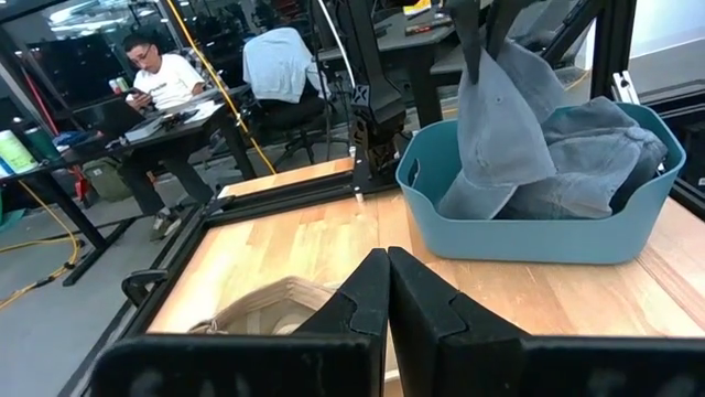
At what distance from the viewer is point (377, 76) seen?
555mm

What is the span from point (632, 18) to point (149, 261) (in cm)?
261.9

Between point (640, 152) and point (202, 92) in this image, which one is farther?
point (202, 92)

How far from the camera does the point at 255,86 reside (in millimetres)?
2784

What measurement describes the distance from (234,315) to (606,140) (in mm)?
424

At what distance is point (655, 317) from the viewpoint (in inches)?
12.84

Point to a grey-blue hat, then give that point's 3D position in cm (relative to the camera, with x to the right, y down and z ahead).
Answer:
(498, 115), at (13.7, -8.3, 34.2)

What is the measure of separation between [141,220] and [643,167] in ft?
10.82

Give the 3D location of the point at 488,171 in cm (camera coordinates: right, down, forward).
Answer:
(13.9, -3.2, 37.2)

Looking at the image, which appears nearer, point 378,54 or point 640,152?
point 640,152

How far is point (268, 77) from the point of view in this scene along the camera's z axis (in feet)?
9.13

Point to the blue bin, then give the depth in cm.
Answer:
(529, 236), 38.1 cm

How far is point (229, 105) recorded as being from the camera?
2.04 metres

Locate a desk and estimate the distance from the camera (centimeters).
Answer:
(165,125), 192.4 centimeters

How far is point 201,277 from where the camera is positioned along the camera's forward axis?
1.861 feet

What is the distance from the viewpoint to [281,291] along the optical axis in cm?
42.7

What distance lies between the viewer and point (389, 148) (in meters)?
0.61

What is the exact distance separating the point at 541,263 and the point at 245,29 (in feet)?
10.84

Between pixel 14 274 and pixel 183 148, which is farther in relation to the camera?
pixel 14 274

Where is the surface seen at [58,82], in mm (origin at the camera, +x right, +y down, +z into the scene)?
(-2653, -1070, 3154)
